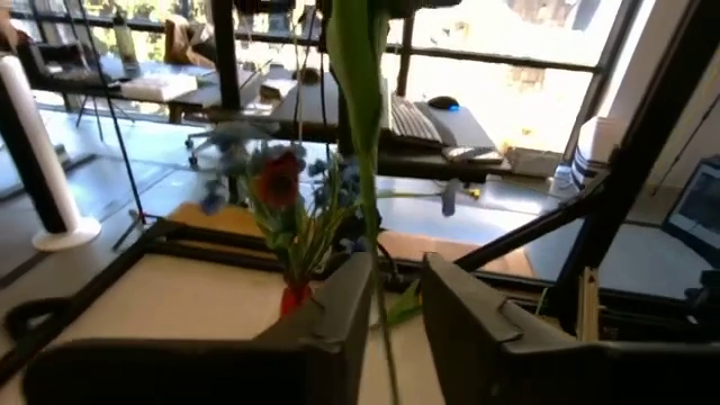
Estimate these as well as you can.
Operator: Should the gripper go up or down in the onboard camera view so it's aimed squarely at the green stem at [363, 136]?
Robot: Up, toward the green stem at [363, 136].
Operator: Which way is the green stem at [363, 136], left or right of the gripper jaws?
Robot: It's left for the green stem at [363, 136].
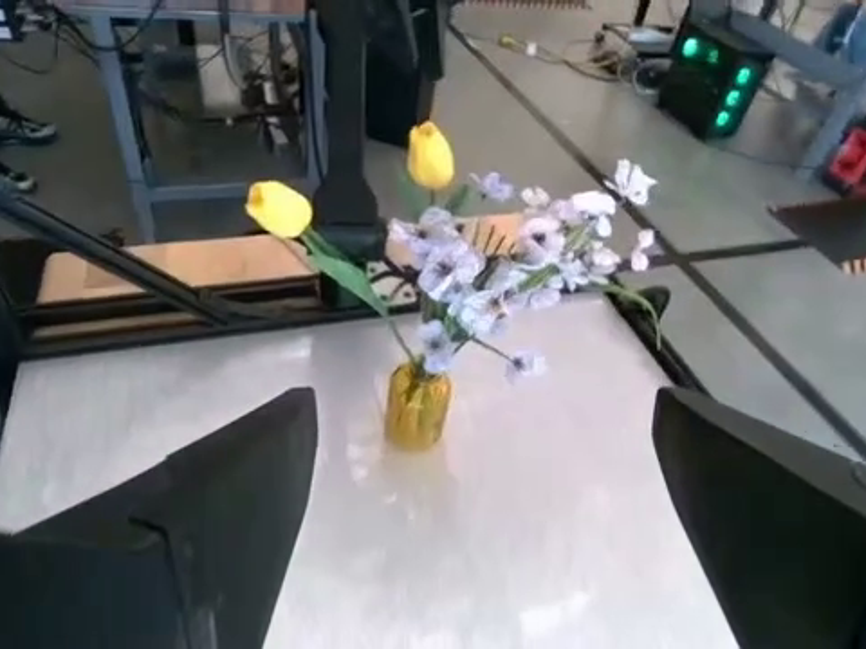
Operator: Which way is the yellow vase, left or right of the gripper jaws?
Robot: It's left for the yellow vase.
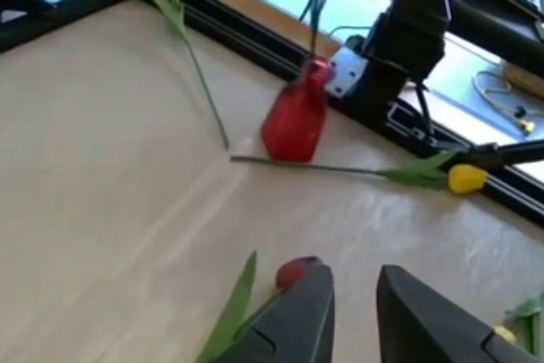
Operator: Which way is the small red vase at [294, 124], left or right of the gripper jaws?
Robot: It's left for the small red vase at [294, 124].
